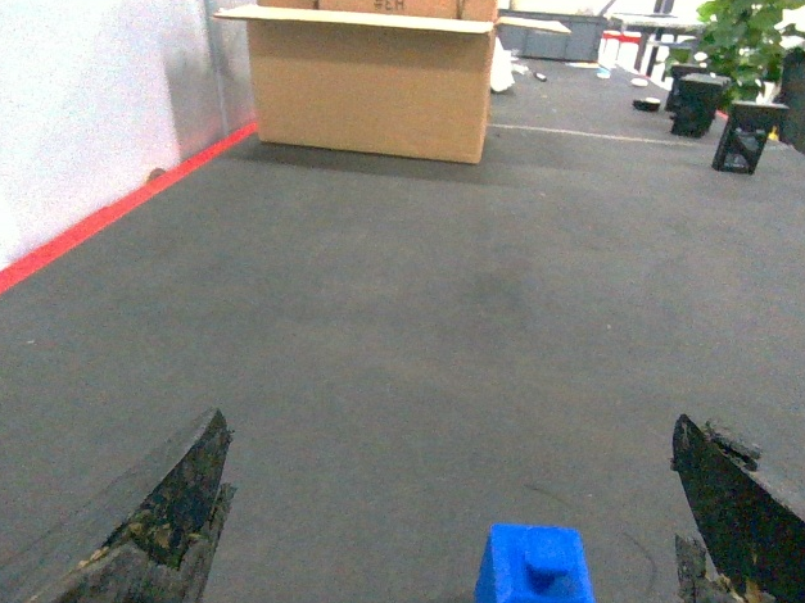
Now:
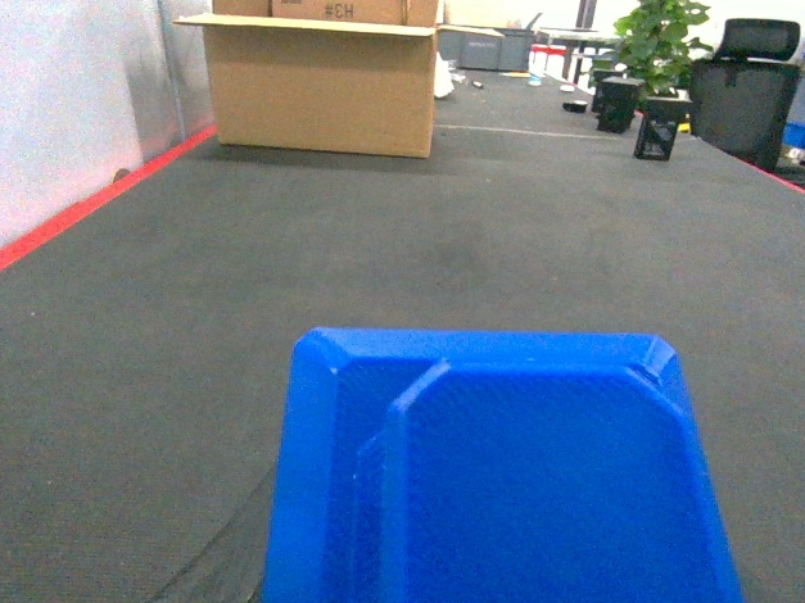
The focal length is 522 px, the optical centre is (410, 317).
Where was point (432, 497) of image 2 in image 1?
out of view
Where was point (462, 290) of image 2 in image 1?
[500, 337]
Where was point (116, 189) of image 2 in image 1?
[146, 192]
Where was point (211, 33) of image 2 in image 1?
[253, 28]
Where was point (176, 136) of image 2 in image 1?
[218, 132]
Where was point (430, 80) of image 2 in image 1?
[485, 79]
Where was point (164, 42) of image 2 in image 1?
[209, 35]
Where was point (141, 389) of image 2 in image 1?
[120, 450]
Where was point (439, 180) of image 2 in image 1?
[488, 192]
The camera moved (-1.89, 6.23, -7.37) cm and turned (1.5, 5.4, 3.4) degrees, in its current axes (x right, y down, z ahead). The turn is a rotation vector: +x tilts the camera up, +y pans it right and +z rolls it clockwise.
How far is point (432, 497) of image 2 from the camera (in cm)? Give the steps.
In image 1: out of view, so can't triangulate
Estimated depth ≈ 6.2 cm
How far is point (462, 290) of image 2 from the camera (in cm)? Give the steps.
In image 1: (500, 337)
Lens distortion: small
Corrected for the turn = (500, 337) rotated by (-1.5, -5.4, -3.4) degrees = (452, 347)
Disparity in y = 347 - 290 = 57 px
Pixels from centre = 347 - 317 = 30 px
Depth = (focal length × move down - pixels from centre × move ahead) / disparity = (522 × 6.23 - 30 × (-7.37)) / 57 = (3252.06 - (-221.1)) / 57 = 3473.16 / 57 = 60.9 cm
